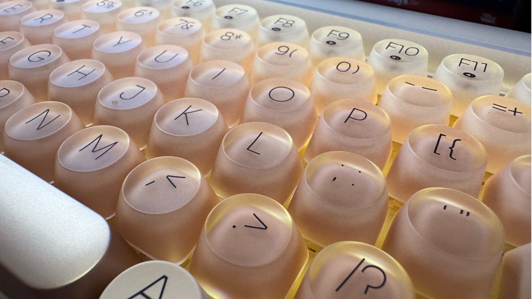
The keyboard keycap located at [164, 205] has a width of 0.016m.
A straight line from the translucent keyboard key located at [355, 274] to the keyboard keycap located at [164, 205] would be 0.030m long.
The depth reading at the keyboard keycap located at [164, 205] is 0.072m.
